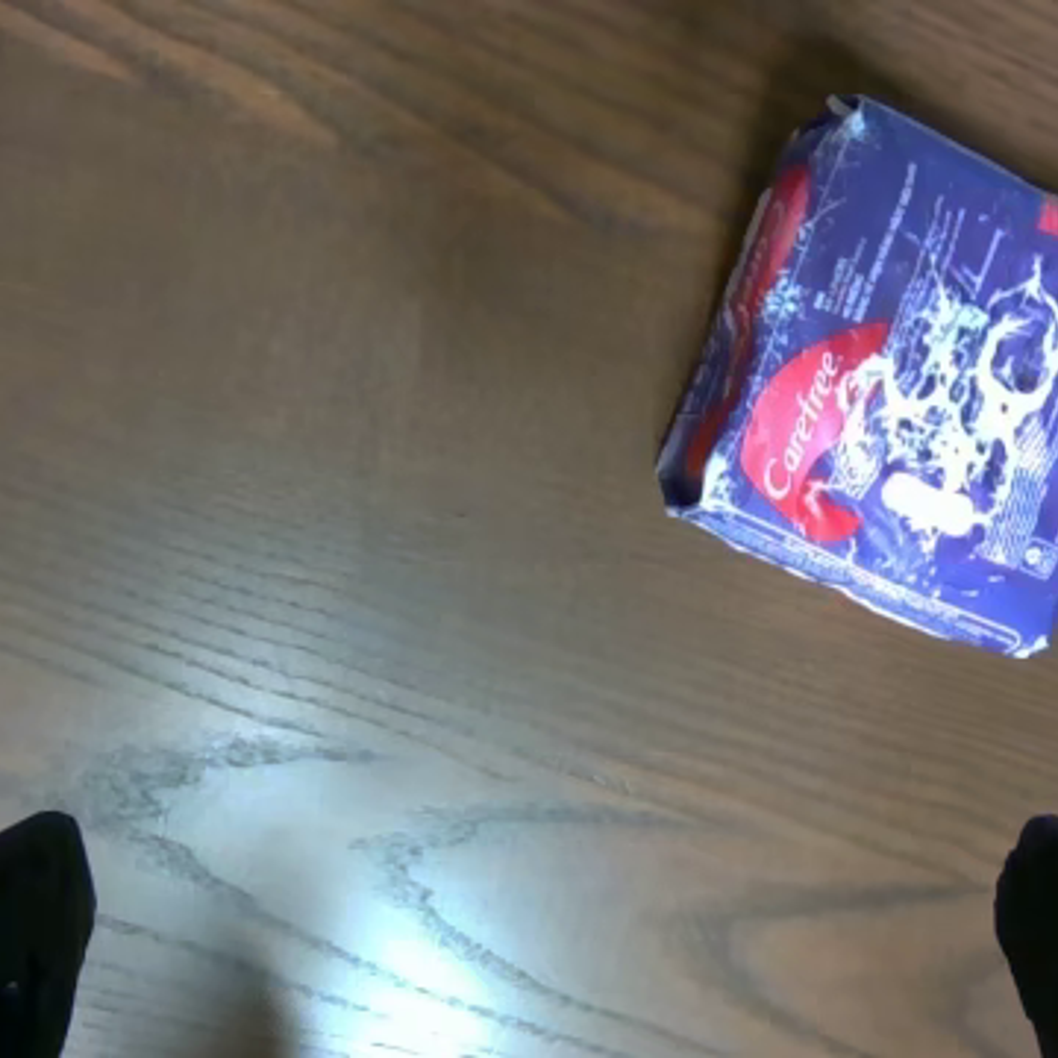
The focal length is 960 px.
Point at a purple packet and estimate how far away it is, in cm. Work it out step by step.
Pixel: (897, 436)
Edge pixels: (839, 588), (1003, 172)
Apparent size = √((1003 − 839)² + (588 − 172)²) = 447 px
True size ≈ 12.3 cm
Distance = focal length × true size ÷ apparent size = 960 × 12.3 ÷ 447 = 26.4 cm
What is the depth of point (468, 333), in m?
0.30
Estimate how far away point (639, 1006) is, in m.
0.33
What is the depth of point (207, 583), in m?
0.30
